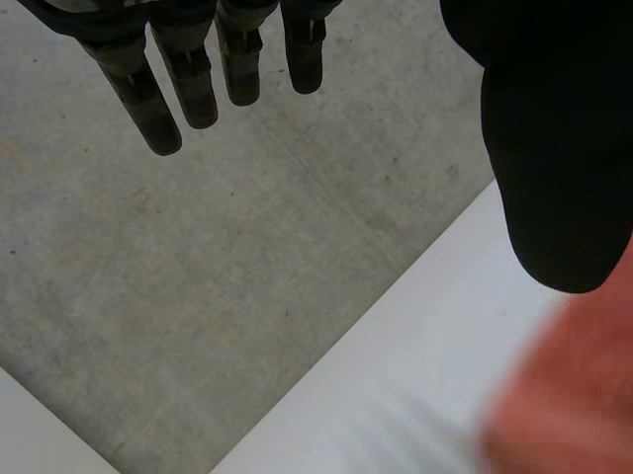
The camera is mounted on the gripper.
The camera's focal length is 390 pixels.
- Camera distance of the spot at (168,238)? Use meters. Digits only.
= 0.640
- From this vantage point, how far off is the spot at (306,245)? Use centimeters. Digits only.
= 69.3
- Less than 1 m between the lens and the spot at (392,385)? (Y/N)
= Y
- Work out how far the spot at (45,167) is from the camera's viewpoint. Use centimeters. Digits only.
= 60.1
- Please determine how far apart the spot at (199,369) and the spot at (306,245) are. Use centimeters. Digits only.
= 27.7
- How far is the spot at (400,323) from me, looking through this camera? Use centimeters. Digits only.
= 58.1
